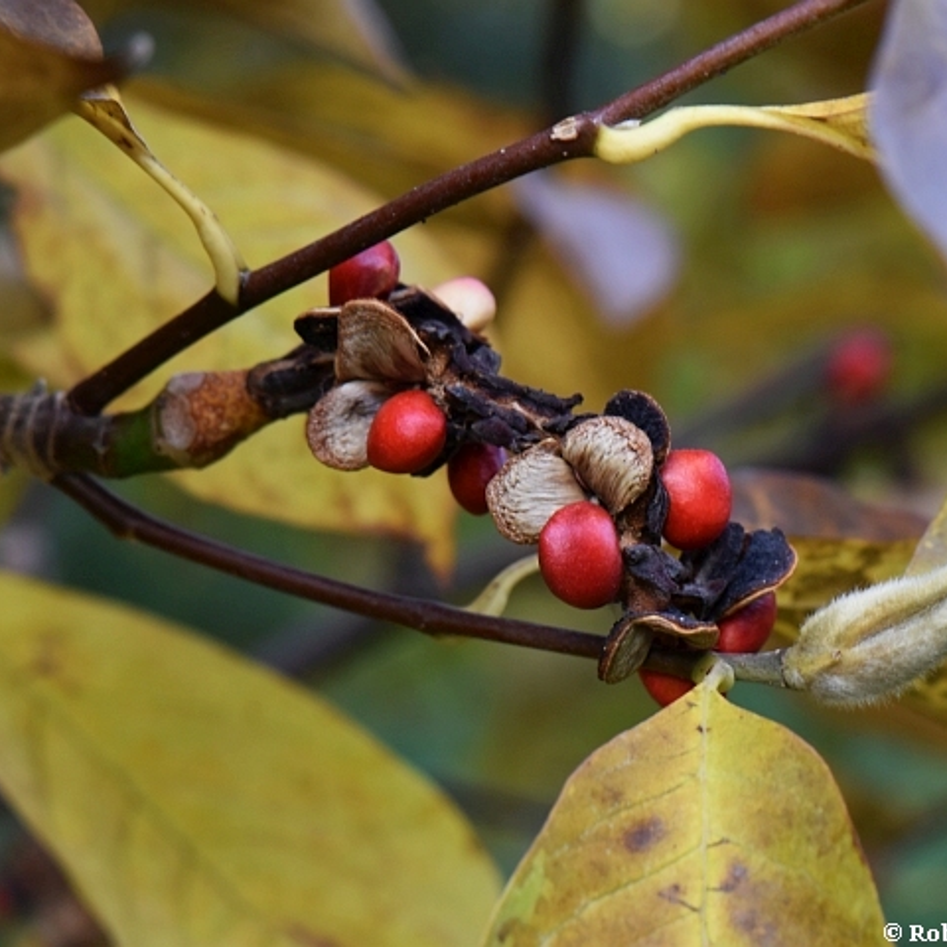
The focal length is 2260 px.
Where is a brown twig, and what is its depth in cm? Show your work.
Pixel: (330, 586)
Edge pixels: (52, 480), (685, 675)
Apparent size = sqrt((685 - 52)**2 + (675 - 480)**2) = 662 px
Real size ~ 6.3 cm
Depth = focal length * real size / apparent size = 2260 * 6.3 / 662 = 21.5 cm
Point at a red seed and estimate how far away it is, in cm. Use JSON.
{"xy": [581, 555], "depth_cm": 19.7}
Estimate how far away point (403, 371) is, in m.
0.205
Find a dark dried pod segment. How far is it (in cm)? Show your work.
Pixel: (756, 571)
Edge pixels: (715, 618), (784, 533)
Apparent size = sqrt((784 - 715)**2 + (618 - 533)**2) = 109 px
Real size ~ 1.0 cm
Depth = focal length * real size / apparent size = 2260 * 1.0 / 109 = 20.7 cm
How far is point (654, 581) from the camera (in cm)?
20.1
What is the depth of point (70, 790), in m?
0.277
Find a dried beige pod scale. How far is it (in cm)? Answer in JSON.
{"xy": [531, 492], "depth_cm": 20.1}
